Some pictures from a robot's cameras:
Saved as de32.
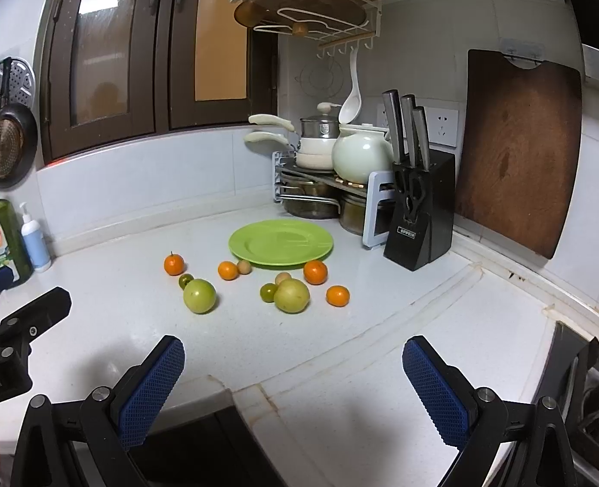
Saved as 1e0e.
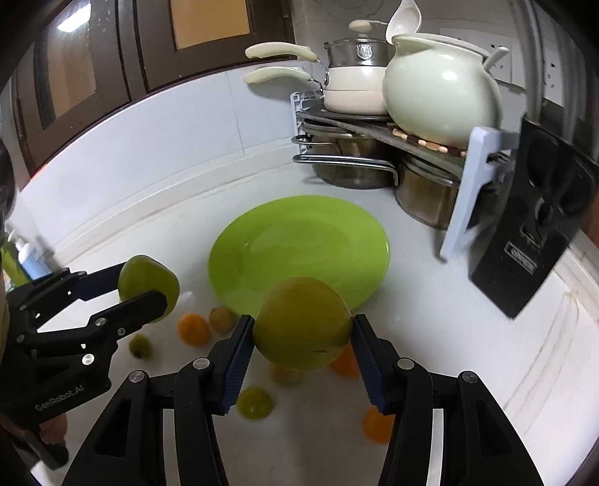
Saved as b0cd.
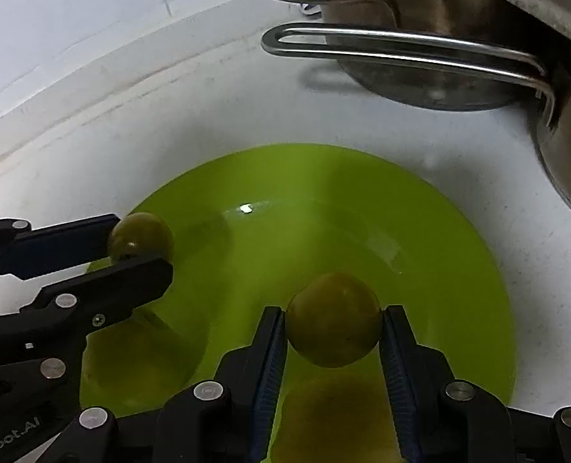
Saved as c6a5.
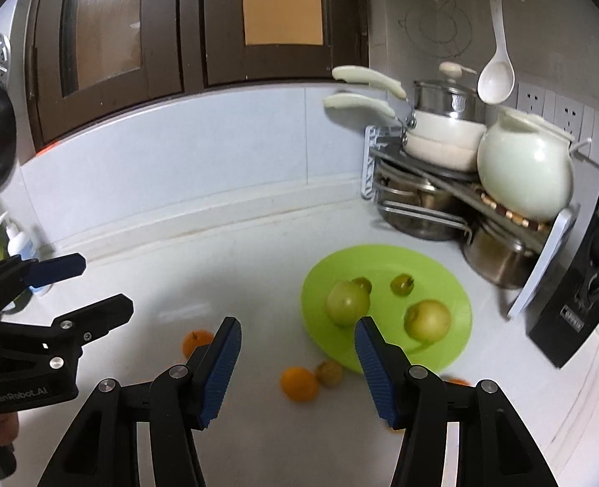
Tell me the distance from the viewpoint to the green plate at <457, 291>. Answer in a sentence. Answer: The green plate at <457, 291> sits 29.5 centimetres from the camera.
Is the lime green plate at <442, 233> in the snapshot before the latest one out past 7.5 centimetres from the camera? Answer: yes
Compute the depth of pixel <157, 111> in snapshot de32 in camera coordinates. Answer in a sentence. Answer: Pixel <157, 111> in snapshot de32 sits 61.4 centimetres from the camera.
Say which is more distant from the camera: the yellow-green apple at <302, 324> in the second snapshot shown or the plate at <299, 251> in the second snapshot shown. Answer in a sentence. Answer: Between the yellow-green apple at <302, 324> in the second snapshot shown and the plate at <299, 251> in the second snapshot shown, the more distant from the lens is the plate.
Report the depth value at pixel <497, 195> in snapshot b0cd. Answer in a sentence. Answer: Pixel <497, 195> in snapshot b0cd appears at a camera distance of 20.0 centimetres.
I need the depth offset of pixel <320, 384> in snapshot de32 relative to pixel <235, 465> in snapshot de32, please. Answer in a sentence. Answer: Seen from the camera, pixel <320, 384> in snapshot de32 lies further off than pixel <235, 465> in snapshot de32 by about 7.3 centimetres.
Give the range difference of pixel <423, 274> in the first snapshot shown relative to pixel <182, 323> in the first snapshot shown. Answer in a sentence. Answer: The additional distance from the camera to pixel <423, 274> in the first snapshot shown, beyond pixel <182, 323> in the first snapshot shown, is 13.1 centimetres.
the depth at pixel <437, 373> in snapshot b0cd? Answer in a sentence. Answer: In camera coordinates, pixel <437, 373> in snapshot b0cd has a depth of 8.0 centimetres.
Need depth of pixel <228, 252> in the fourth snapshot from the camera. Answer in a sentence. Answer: Pixel <228, 252> in the fourth snapshot is at a depth of 41.2 centimetres.
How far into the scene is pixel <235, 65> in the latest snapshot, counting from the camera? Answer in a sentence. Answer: The photo places pixel <235, 65> in the latest snapshot at a depth of 39.5 centimetres.
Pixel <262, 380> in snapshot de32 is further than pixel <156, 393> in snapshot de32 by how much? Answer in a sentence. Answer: Relative to the camera, pixel <262, 380> in snapshot de32 is deeper than pixel <156, 393> in snapshot de32 by 19.4 centimetres.
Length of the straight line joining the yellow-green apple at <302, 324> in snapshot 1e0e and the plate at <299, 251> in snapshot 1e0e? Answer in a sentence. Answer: The distance of the yellow-green apple at <302, 324> in snapshot 1e0e from the plate at <299, 251> in snapshot 1e0e is about 19.5 centimetres.
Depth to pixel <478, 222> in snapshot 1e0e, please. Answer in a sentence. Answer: The camera sees pixel <478, 222> in snapshot 1e0e at a depth of 25.4 centimetres.
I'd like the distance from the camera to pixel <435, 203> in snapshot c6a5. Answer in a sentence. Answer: Pixel <435, 203> in snapshot c6a5 has a depth from the camera of 37.6 centimetres.
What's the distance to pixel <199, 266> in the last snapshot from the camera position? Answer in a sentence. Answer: As far as I can tell, pixel <199, 266> in the last snapshot is 38.5 centimetres from the camera.
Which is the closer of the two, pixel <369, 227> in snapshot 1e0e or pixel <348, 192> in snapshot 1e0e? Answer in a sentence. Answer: When pixel <369, 227> in snapshot 1e0e and pixel <348, 192> in snapshot 1e0e are compared by distance to the camera, the closer is pixel <369, 227> in snapshot 1e0e.
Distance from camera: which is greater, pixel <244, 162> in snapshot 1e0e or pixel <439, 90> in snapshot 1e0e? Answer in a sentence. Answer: Checking pixel <244, 162> in snapshot 1e0e against pixel <439, 90> in snapshot 1e0e, the farther from the camera turns out to be pixel <244, 162> in snapshot 1e0e.
